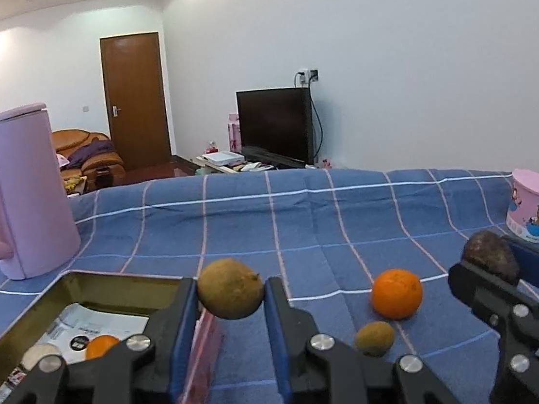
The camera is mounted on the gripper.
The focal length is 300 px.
What width must the gripper clear to close on the brownish-green round fruit at (230,288)?
27mm

depth from camera for the brownish-green round fruit at (230,288)
110mm

Depth-wise, which is further back, the small brownish fruit at (374,338) or the blue checked cloth?
The blue checked cloth

